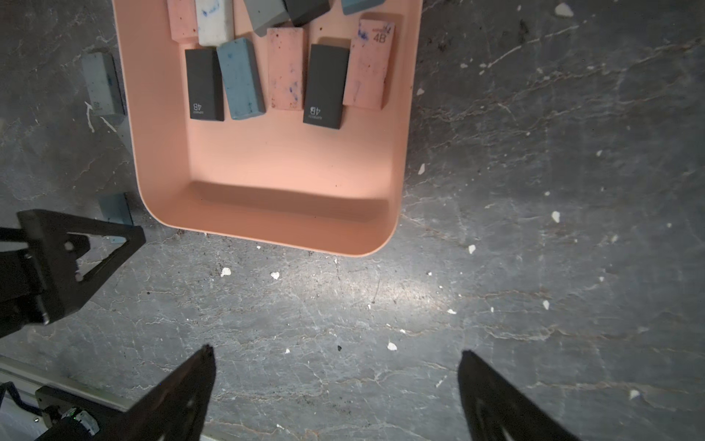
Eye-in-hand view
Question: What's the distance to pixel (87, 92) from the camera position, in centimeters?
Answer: about 22.8 cm

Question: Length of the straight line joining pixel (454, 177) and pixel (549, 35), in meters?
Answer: about 0.084 m

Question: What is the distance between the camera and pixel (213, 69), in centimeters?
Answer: about 18.0 cm

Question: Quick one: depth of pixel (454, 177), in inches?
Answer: about 6.5 in

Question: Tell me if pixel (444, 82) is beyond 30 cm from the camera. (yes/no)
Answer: no

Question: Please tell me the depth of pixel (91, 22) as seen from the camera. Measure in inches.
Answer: about 8.3 in

